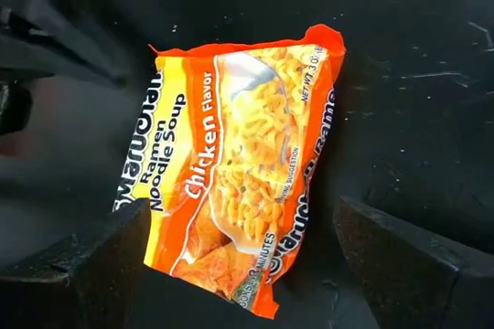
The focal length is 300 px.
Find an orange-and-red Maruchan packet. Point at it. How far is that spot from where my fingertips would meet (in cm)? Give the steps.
Where the fingertips would meet: pixel (250, 213), depth ≈ 10.9 cm
Orange-and-red Maruchan packet: pixel (234, 122), depth ≈ 13.9 cm
Forward = object depth − fingertip depth = 13.9 − 10.9 = 3.0 cm
Right of the fingertips ≈ -0.5 cm
Down from the fingertips ≈ -3.7 cm
Total distance = √(forward² + right² + down²) = √(3.0² + (-0.5)² + (-3.7)²) = 4.8 cm
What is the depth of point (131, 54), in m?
0.253
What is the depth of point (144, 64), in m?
0.241
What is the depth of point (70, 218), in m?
0.260
